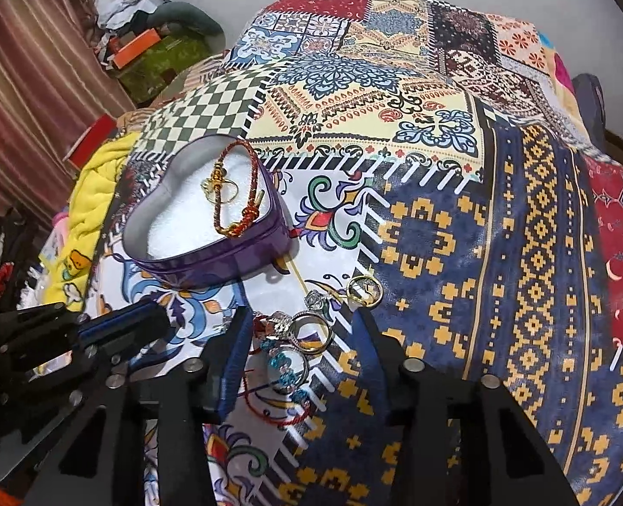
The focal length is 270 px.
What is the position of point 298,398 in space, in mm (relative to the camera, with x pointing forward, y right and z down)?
(110, -5, 67)

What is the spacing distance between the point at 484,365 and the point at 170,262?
0.163m

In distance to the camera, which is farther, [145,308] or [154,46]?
[154,46]

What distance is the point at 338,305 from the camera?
0.130 m

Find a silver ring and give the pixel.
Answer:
(310, 336)

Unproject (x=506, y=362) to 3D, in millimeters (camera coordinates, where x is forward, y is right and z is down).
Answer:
(97, 96, 54)

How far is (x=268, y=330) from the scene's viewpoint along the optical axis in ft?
0.421

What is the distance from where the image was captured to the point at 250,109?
0.649 feet

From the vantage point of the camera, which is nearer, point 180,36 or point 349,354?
point 349,354

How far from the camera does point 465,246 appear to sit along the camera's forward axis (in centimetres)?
12.4

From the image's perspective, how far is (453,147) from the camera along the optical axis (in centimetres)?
12.7

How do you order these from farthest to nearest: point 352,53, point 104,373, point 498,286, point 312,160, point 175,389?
point 352,53 → point 312,160 → point 498,286 → point 104,373 → point 175,389

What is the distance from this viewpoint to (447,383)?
6.7 centimetres

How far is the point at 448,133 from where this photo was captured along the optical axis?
0.438 ft

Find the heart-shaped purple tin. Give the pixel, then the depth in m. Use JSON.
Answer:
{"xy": [221, 261], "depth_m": 0.129}

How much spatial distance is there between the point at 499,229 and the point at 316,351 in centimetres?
11.6

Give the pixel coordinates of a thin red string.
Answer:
(277, 413)

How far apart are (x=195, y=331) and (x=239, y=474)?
3.21 inches

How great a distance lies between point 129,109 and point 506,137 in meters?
1.950

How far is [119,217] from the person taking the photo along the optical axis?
196 millimetres

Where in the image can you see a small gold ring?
(208, 187)

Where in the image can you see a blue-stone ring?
(288, 367)
